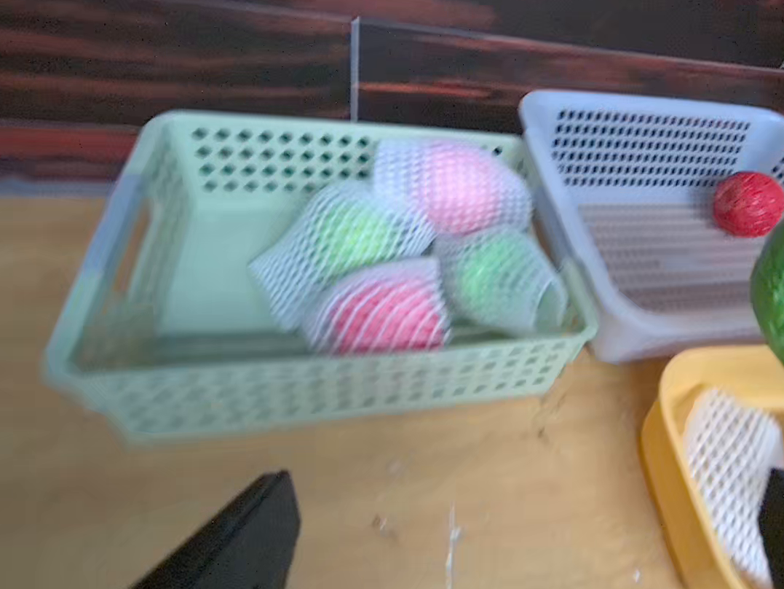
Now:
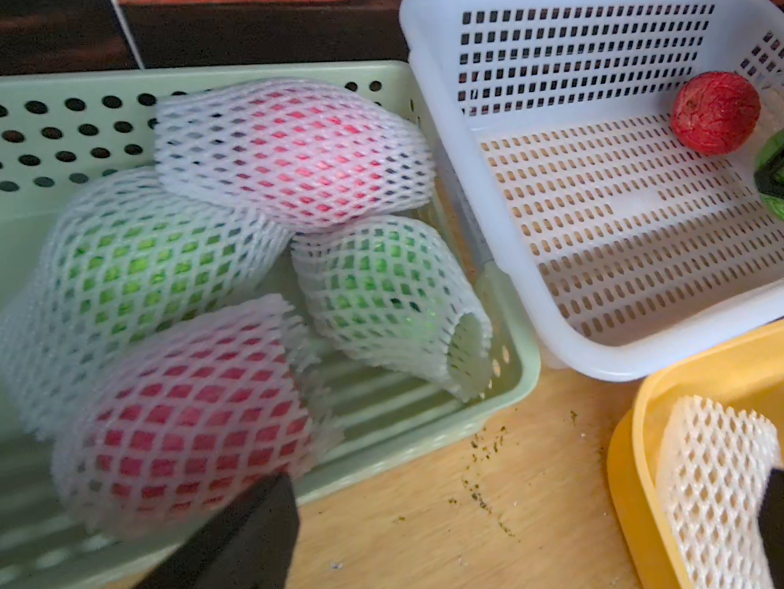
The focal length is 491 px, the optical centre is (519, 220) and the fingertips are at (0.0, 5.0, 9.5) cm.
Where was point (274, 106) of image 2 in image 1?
[439, 151]
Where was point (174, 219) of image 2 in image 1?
[378, 207]
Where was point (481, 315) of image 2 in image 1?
[560, 287]
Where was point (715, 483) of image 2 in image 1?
[724, 447]
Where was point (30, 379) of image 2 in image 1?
[281, 292]
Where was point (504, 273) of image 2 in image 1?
[579, 262]
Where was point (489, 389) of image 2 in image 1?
[562, 330]
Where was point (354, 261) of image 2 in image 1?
[479, 249]
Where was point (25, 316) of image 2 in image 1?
[283, 255]
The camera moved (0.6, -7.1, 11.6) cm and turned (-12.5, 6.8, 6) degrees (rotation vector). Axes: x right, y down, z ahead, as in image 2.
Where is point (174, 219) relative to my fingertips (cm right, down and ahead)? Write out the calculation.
In image 1: (378, 207)
Lens distortion: small
Without the rotation = (378, 207) rotated by (12.5, -6.8, -6) degrees = (301, 114)
Parallax in x = 301 - 174 = 127 px
Pixels from centre = 301 - 519 = -218 px
Depth = (focal length * move right - pixels from centre * move ahead) / parallax = (491 * 0.6 - (-218) * 11.6) / 127 = (294.6 - (-2528.8)) / 127 = 2823.4 / 127 = 22.2 cm
Right of the camera = (x - centre x) * depth / focal length = (174 - 519) * 22.2 / 491 = -15.6 cm
Down from the camera = (y - centre y) * depth / focal length = (219 - 220) * 22.2 / 491 = 0.0 cm
From the fingertips = (right, down, depth) - fingertips = (-15.6, 0.0, 22.2) - (0.0, 5.0, 9.5) = (-15.6, -5.0, 12.7) cm
Is that point where the fingertips would close? no
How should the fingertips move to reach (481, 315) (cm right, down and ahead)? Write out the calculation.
In image 1: (560, 287)
Lens distortion: small
Without the rotation = (560, 287) rotated by (12.5, -6.8, -6) degrees = (503, 178)
Parallax in y = 178 - 315 = -137 px
Pixels from centre = 178 - 220 = -42 px
Depth = (focal length * move down - pixels from centre * move ahead) / parallax = (491 * (-7.1) - (-42) * 11.6) / (-137) = (-3486.1 - (-487.2)) / (-137) = -2998.9 / (-137) = 21.9 cm
Right of the camera ~ -1.7 cm
Down from the camera ~ 4.0 cm
From the fingertips = (right, down, depth) - fingertips = (-1.7, 4.0, 21.9) - (0.0, 5.0, 9.5) = (-1.7, -1.0, 12.4) cm
Is that point where the fingertips would close? no
